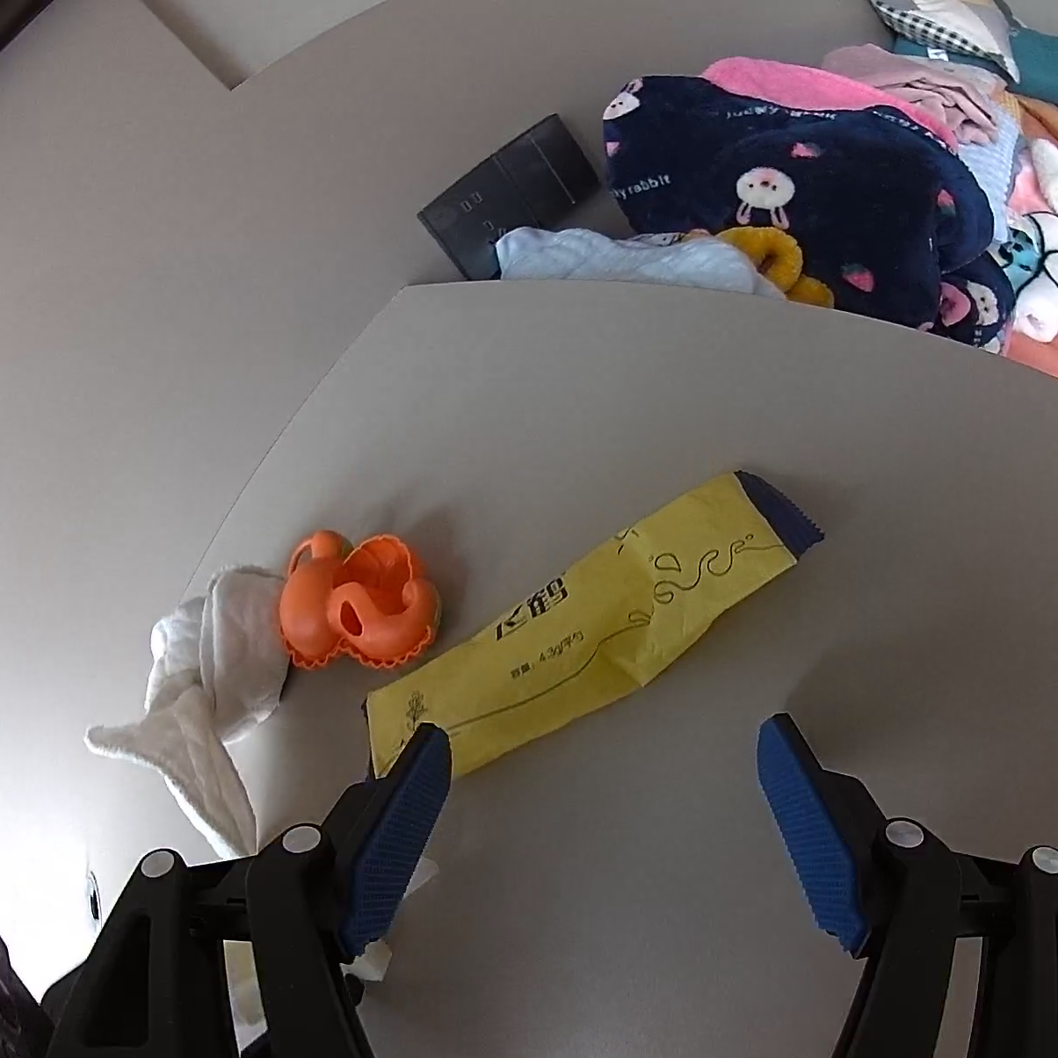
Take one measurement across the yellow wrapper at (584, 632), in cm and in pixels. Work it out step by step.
Real size ≈ 3.7 cm
Endpoints: (551, 581), (625, 694)
Size in the image = √((625 - 551)² + (694 - 581)²) = 135 px
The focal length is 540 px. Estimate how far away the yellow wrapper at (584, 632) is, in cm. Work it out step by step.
Depth = focal length · real size / size in the image = 540 · 3.7 / 135 = 14.8 cm
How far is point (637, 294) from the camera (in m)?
0.213
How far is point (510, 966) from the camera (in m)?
0.123
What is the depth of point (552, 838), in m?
0.135
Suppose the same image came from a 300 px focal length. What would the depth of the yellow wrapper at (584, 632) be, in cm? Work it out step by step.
Depth = focal length · real size / size in the image = 300 · 3.7 / 135 = 8.2 cm
